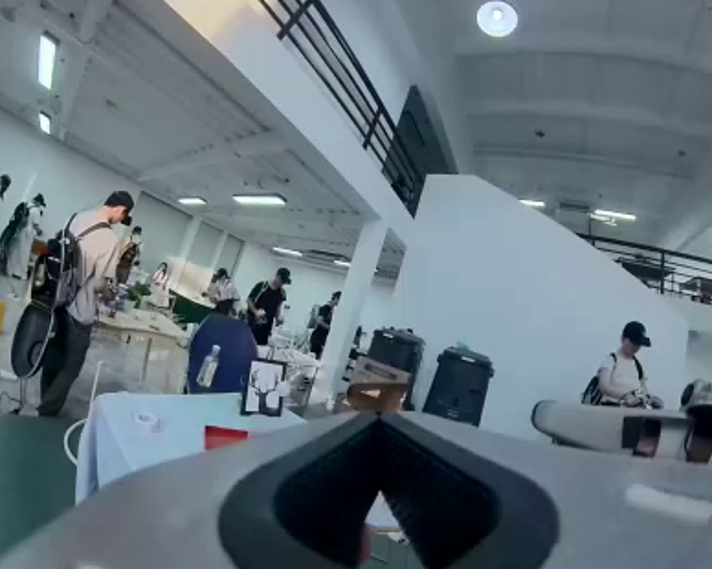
[request] In this photo, does point (512, 287) lie less than 1.6 m from the point the shot was taken from?
A) No
B) Yes
[reply] A
[request] From where this photo was taken, how far away is point (206, 351)?
A) 4.54 m
B) 1.53 m
C) 2.20 m
D) 3.16 m
[reply] B
[request] camera to the tray at (224, 437) distance pls
A) 0.40 m
B) 0.68 m
[reply] B
[request] Which one is closer to the lens, point (327, 270) or point (424, 100), in this image?
A) point (424, 100)
B) point (327, 270)
[reply] A
